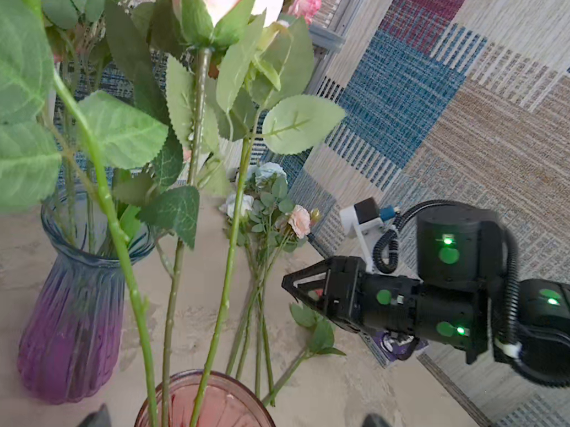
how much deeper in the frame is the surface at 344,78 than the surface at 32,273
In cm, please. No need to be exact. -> 41 cm
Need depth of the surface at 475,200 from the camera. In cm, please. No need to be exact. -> 73 cm
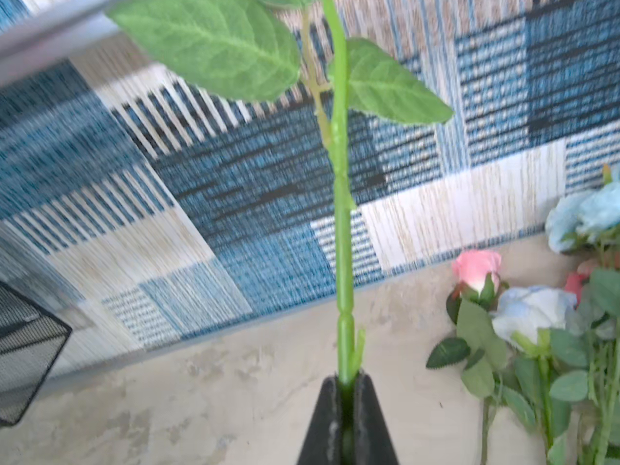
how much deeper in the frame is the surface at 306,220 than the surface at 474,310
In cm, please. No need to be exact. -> 10 cm
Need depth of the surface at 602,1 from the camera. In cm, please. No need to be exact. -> 27 cm
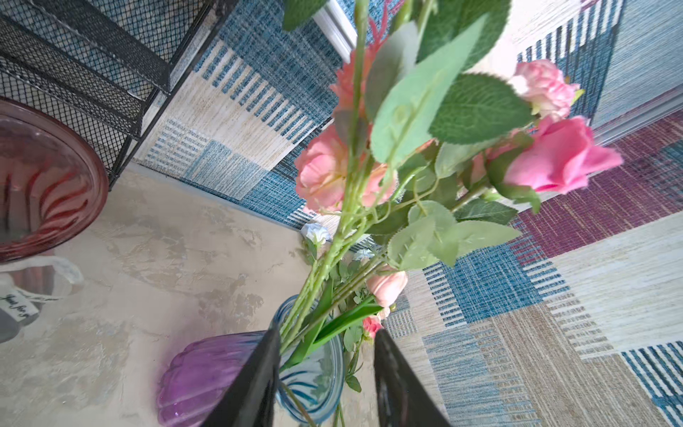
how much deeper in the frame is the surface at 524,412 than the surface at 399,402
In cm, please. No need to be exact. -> 49 cm
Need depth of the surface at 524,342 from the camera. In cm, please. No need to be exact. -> 60 cm
